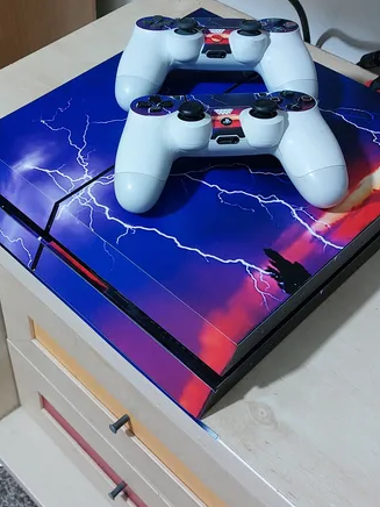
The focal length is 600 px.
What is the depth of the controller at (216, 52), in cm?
51.1
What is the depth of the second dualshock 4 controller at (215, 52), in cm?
51.1
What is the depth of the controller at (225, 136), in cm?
43.1
